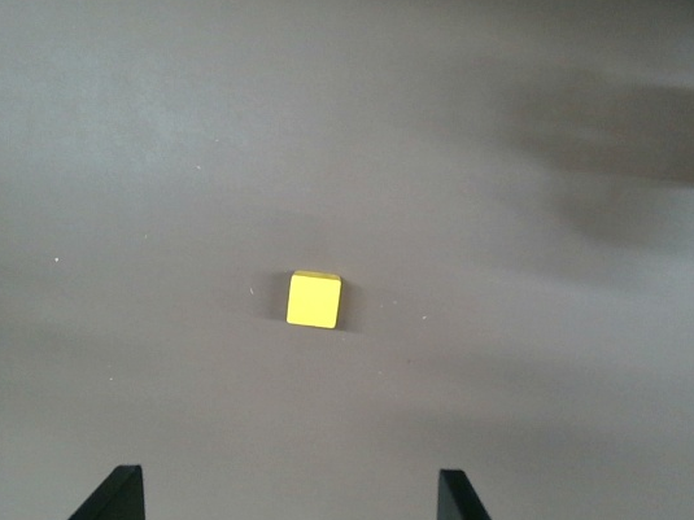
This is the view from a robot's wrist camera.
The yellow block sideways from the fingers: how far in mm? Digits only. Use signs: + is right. +1
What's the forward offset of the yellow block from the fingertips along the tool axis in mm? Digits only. 351
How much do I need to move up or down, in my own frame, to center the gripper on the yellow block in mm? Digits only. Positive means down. -27
